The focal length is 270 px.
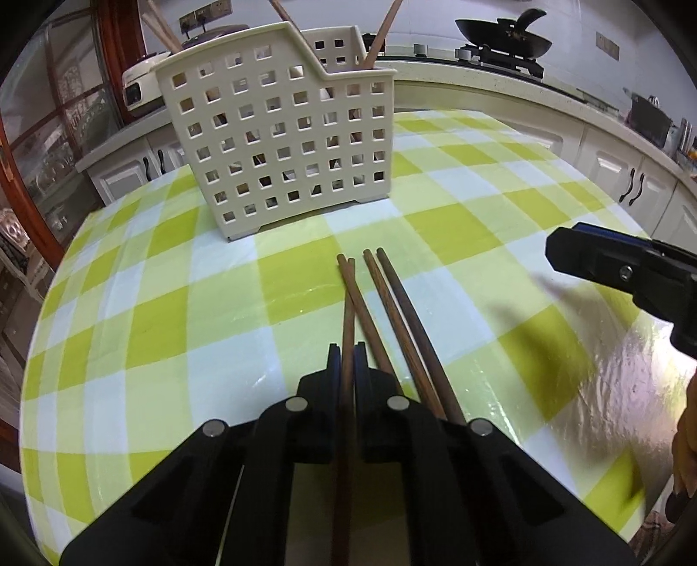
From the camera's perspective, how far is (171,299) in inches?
6.55

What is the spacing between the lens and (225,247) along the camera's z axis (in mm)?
195

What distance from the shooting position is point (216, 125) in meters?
0.128

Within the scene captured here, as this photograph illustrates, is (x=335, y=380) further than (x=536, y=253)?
No

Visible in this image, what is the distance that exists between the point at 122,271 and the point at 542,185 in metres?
0.455

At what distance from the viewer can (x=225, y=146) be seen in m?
0.143

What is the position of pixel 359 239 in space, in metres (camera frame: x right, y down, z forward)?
(0.008, -0.033, 0.186)

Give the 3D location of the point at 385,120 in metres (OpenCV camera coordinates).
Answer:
(0.026, -0.115, 0.159)

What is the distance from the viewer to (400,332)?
13.5cm

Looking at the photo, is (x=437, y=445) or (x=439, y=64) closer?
(x=437, y=445)

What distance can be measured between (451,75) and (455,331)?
1.624ft

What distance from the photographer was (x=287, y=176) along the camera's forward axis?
179mm

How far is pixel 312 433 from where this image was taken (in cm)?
7.2

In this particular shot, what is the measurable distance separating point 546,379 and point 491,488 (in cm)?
10.1

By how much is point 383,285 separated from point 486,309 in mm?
64

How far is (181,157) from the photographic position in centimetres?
55.3

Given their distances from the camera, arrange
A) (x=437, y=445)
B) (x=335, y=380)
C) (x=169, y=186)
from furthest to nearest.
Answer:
(x=169, y=186) → (x=335, y=380) → (x=437, y=445)

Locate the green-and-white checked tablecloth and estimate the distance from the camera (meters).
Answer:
(174,305), 0.162 meters
